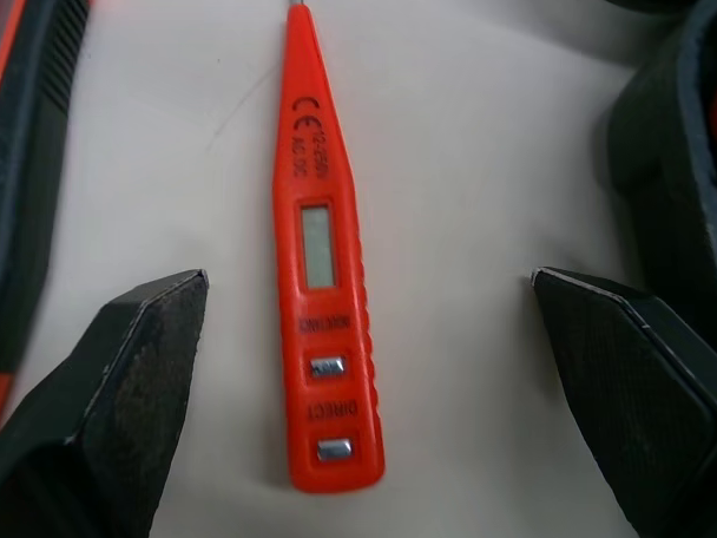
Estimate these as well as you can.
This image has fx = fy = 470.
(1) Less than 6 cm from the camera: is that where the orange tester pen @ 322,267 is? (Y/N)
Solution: N.
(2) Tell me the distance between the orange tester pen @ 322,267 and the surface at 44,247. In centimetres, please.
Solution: 6.0 cm.
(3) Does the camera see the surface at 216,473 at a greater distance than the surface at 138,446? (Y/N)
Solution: Y.
